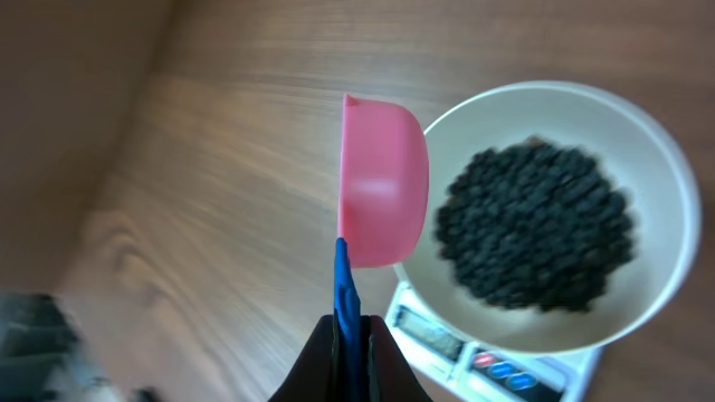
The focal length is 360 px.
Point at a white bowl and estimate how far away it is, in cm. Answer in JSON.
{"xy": [570, 112], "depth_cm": 23.3}
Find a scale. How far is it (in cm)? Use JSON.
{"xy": [485, 374], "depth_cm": 28.4}
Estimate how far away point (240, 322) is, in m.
0.457
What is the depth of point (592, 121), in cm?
22.5
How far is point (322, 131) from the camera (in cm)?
45.5
